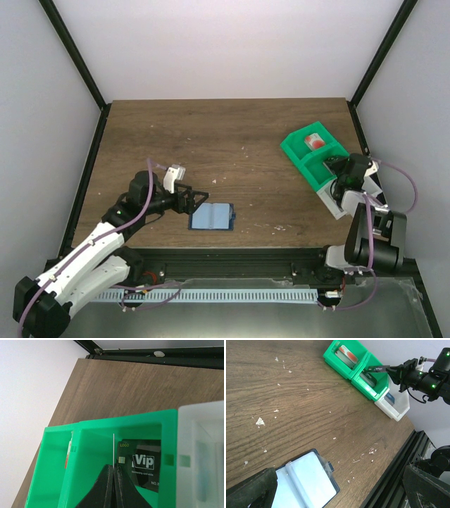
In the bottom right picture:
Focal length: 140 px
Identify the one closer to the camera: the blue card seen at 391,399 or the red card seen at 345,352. the red card
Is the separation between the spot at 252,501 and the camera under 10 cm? yes
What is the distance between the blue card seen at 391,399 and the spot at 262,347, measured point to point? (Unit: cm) ~51.7 cm
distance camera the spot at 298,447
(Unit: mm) ~281 mm
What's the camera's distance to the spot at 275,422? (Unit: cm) ~27.7 cm
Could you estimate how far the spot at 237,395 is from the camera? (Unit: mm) ~258 mm
